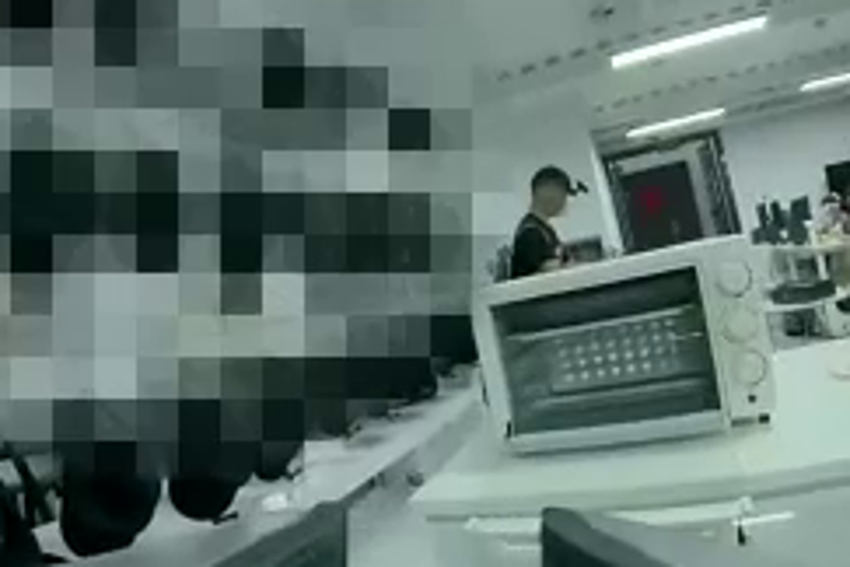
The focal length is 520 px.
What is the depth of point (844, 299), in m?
3.61
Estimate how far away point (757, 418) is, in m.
0.68
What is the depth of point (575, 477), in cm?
66.2
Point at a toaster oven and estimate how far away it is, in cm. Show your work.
Pixel: (652, 344)
Edges: (487, 376), (765, 325)
Span in the image = √((765 - 487)² + (376 - 325)²) = 283 px
Physical span ≈ 41.4 cm
Distance = focal length · physical span / span in the image = 520 · 41.4 / 283 = 76.1 cm
